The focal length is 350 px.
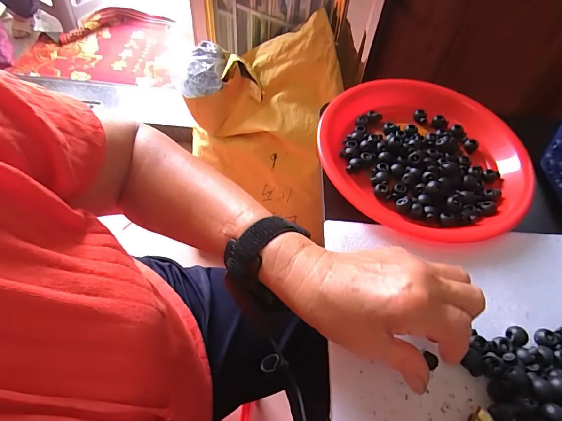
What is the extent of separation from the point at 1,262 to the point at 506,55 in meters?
1.005

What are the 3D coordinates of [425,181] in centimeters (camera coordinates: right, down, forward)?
(15.0, -3.0, 36.6)

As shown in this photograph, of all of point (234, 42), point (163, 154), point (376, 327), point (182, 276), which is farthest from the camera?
point (234, 42)

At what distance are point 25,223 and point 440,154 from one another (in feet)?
1.270

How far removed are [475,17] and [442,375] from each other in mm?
789

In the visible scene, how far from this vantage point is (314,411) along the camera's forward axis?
0.773m

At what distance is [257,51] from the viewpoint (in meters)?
0.851

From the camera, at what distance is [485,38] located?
0.796m

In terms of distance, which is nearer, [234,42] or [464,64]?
[464,64]

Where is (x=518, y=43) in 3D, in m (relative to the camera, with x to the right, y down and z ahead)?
(0.537, -0.376, 0.795)

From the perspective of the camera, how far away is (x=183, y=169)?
0.315 meters

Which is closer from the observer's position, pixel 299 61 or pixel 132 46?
pixel 299 61

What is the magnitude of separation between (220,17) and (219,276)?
29.46 inches

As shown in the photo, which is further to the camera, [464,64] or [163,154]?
[464,64]

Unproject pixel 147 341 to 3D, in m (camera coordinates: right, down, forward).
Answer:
(-0.086, 0.085, 0.228)

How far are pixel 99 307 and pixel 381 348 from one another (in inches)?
6.92

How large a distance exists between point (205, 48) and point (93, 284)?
79.3cm

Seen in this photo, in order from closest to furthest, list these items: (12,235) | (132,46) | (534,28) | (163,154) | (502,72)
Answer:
(12,235)
(163,154)
(534,28)
(502,72)
(132,46)

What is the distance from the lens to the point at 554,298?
0.314 m

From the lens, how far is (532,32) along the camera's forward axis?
0.769 meters

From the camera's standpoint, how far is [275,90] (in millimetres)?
865

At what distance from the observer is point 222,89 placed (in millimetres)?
885

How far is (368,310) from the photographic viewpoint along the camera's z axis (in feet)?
0.720
